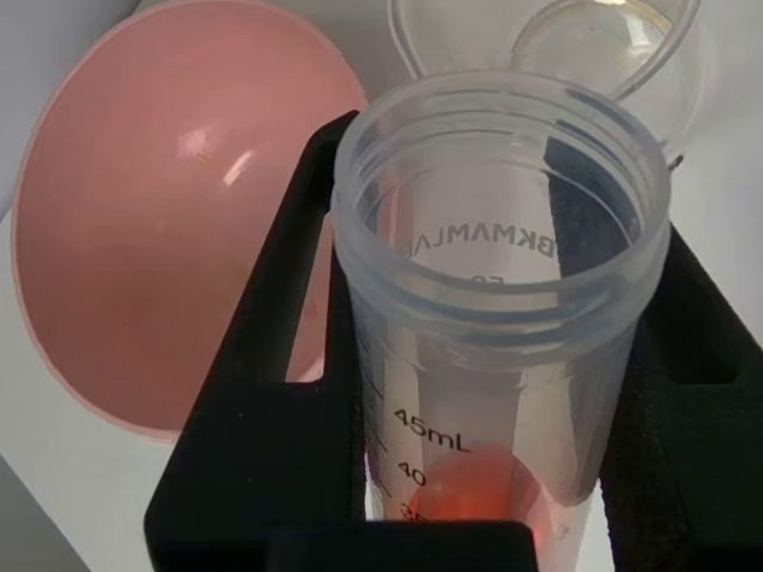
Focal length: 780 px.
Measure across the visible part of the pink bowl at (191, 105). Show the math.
Real span ≈ 14.7 cm
Edge pixels: (54, 373), (262, 2)
Span in the image = √((262 − 54)² + (373 − 2)²) = 425 px
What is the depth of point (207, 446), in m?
0.07
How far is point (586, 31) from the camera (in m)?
0.29
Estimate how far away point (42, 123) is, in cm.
28.8
